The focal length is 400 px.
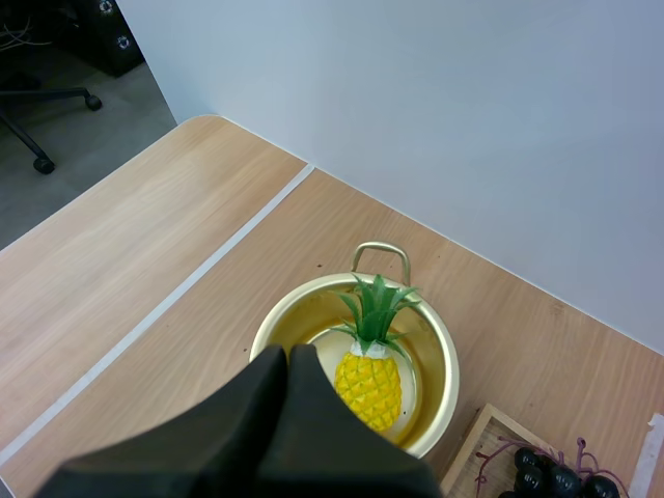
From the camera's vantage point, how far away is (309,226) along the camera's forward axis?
486 mm

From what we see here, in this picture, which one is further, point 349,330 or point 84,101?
point 84,101

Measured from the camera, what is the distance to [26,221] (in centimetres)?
146.5

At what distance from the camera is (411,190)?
44.9 centimetres

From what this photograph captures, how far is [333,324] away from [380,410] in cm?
11.6

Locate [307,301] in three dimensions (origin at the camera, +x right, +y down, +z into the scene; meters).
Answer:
(-0.026, 0.044, 0.364)

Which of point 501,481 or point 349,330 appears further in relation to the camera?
point 349,330

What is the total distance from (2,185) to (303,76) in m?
1.721

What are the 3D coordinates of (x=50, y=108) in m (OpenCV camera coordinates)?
(-1.317, -0.666, 1.830)

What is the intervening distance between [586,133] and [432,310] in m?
0.175

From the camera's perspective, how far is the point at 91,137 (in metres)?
1.706

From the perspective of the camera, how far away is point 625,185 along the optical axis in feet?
0.944

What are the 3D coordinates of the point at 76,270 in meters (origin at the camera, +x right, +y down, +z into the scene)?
(-0.305, 0.020, 0.467)

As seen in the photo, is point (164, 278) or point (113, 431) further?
point (164, 278)

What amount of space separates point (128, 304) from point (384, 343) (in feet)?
0.953

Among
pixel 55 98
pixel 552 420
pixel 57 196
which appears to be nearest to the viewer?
pixel 552 420

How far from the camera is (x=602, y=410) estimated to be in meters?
0.356

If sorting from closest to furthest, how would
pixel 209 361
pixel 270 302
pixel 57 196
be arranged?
pixel 209 361
pixel 270 302
pixel 57 196

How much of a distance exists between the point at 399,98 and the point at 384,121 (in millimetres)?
37

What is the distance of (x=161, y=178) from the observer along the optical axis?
0.545 metres

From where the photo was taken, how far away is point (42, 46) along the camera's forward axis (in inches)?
82.64

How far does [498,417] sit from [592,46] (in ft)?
0.920

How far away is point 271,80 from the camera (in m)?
0.468
